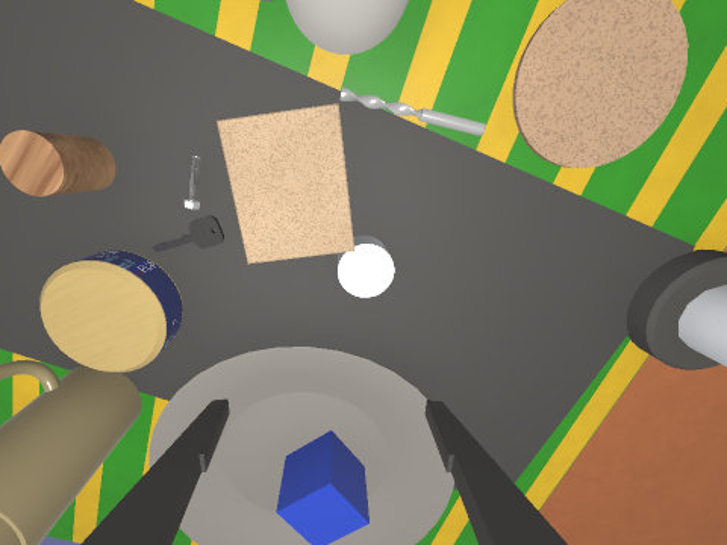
So how far away from us is point column 232, row 445 in this picture? Use a full sentence.
Answer:
Point column 232, row 445 has a depth from the camera of 28.4 cm.
Work out how far the cylinder at column 365, row 268 is from the key at column 197, row 235. Use a full sentence.
Answer:
The cylinder at column 365, row 268 and the key at column 197, row 235 are 12.2 cm apart.
So how far away from us is the key at column 197, row 235 in this picture? Use a full sentence.
Answer:
From where the picture was taken, the key at column 197, row 235 is about 22.3 cm away.
Would you say the box at column 290, row 182 or the cylinder at column 365, row 268 is farther from the camera? Use a full sentence.
Answer:
Ranking the box at column 290, row 182 and the cylinder at column 365, row 268 by depth, the farther comes out as the cylinder.
Tell me how far into the scene the cube at column 323, row 491 sits, measured from the camera. Use a full sentence.
Answer:
Measured from the camera, the cube at column 323, row 491 is 24.0 cm away.
9 cm — is the bolt at column 193, row 185 closer than that to the camera?
Answer:
No.
What is the depth value of point column 100, row 400? Use a full sentence.
Answer:
The depth of point column 100, row 400 is 22.9 cm.
Give the depth of point column 446, row 492 relative to the camera. Use a full sentence.
Answer:
Point column 446, row 492 sits 29.3 cm from the camera.
